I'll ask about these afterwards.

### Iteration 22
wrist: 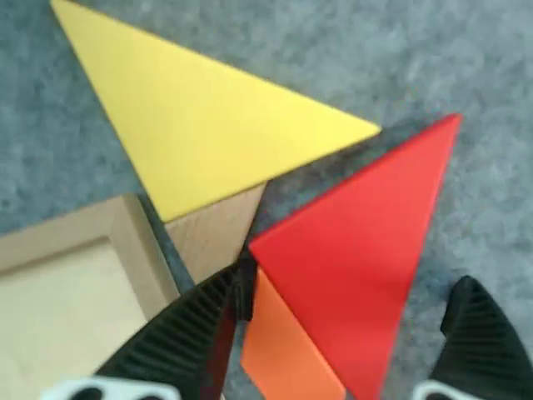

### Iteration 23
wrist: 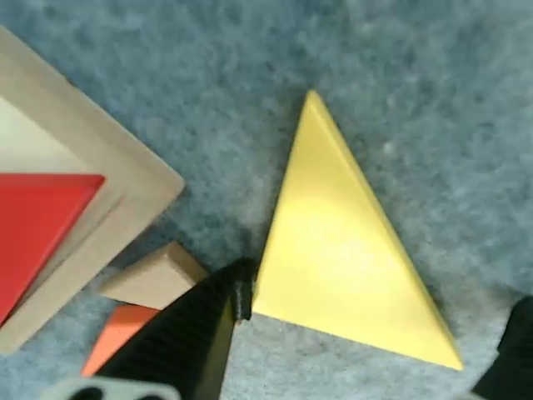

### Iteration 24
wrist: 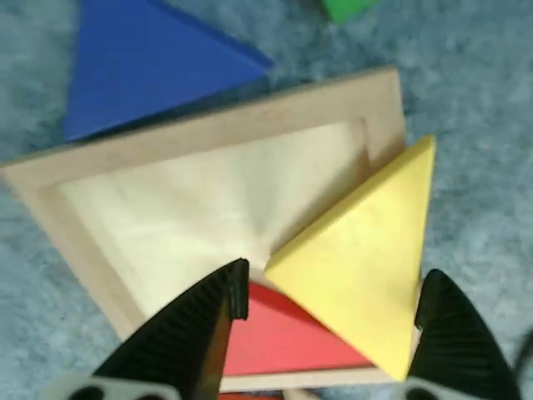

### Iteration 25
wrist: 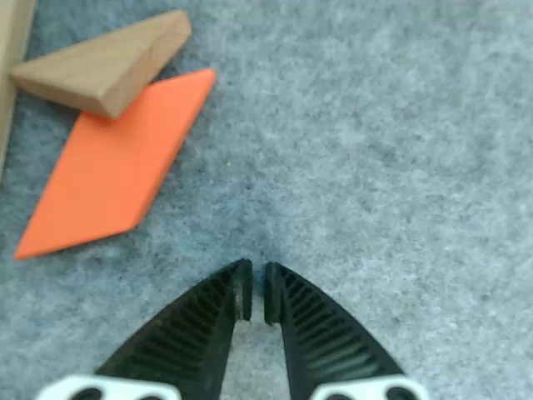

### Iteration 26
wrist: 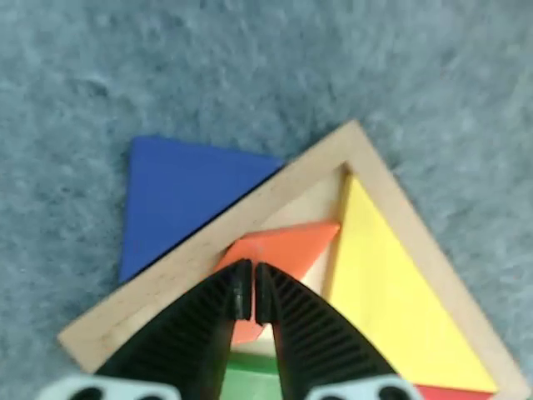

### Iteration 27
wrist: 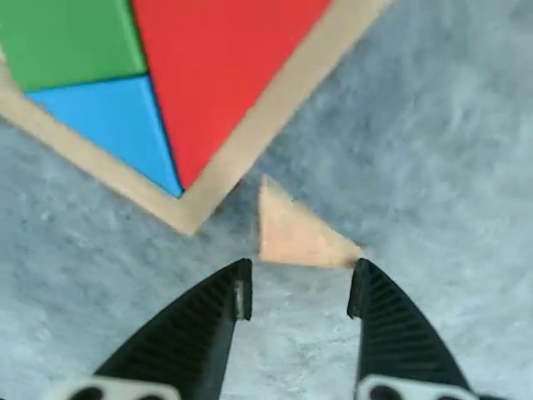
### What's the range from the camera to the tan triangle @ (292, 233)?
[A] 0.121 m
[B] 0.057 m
A

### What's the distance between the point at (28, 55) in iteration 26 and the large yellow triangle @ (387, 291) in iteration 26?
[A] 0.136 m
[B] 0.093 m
A

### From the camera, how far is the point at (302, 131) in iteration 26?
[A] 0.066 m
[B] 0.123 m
B

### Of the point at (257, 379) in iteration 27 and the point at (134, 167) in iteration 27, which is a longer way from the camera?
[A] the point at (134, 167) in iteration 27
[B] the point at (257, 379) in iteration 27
B

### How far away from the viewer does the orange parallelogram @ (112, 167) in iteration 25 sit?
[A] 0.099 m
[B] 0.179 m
A

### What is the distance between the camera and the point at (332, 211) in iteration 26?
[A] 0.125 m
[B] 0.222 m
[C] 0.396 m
A

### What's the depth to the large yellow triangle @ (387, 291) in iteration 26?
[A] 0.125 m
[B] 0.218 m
A

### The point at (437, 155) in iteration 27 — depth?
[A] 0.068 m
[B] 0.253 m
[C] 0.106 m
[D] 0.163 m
C

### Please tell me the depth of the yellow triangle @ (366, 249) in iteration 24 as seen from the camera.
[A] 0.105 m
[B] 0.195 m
A

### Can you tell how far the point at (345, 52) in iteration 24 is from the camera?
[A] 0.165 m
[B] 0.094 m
B

